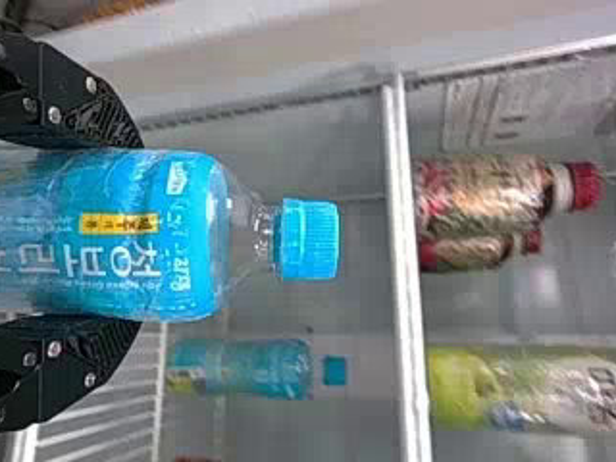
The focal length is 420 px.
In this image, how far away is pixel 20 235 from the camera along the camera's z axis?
0.132 metres

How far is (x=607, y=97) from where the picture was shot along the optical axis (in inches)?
14.49

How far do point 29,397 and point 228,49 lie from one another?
0.257m

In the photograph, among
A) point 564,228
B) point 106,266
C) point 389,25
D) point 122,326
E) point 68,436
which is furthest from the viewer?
point 564,228

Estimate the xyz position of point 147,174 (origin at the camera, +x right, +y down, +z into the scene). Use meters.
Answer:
(-0.054, -0.019, 0.138)

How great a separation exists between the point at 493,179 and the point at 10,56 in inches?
11.56

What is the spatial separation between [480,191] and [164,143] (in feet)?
1.007

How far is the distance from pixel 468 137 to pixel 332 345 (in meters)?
0.331

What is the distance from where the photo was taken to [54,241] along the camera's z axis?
132mm

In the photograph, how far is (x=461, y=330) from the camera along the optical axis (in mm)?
578

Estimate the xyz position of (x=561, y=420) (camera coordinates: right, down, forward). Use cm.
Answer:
(16.0, 12.1, 27.4)

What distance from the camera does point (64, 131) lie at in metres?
0.133

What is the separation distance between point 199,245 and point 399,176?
0.580 feet

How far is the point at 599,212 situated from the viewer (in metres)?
0.568

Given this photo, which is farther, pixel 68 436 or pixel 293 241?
pixel 68 436

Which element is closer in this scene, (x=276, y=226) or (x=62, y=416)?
(x=276, y=226)

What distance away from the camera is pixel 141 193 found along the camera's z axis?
0.440 feet

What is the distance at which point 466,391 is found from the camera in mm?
287

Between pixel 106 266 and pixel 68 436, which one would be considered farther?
pixel 68 436

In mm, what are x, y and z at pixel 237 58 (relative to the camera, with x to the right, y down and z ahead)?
(-52, -127, 305)

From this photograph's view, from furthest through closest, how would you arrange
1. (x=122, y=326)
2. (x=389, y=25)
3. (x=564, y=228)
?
(x=564, y=228)
(x=389, y=25)
(x=122, y=326)

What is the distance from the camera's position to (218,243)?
5.73 inches

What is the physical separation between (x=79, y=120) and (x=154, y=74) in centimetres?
20.5
